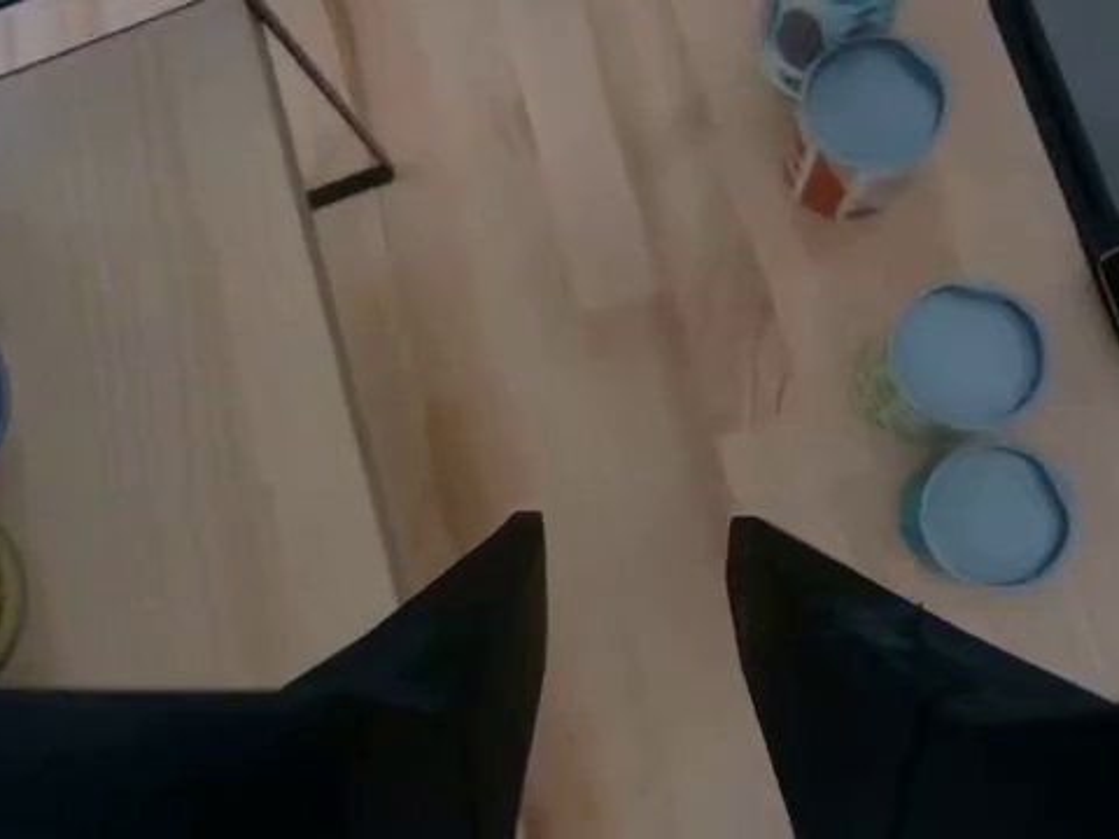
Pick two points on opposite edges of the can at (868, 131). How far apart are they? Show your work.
Physical size ~ 6.1 cm
Edges: (799, 96), (924, 159)
Size in pixels = sqrt((924 - 799)**2 + (159 - 96)**2) = 140 px
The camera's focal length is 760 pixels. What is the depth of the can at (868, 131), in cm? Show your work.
Distance = focal length * physical size / size in pixels = 760 * 6.1 / 140 = 33.1 cm
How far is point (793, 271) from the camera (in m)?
0.376
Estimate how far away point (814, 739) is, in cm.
7.9
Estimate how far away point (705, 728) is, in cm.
35.2
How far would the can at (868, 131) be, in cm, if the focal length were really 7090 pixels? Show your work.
Distance = focal length * physical size / size in pixels = 7090 * 6.1 / 140 = 308.9 cm
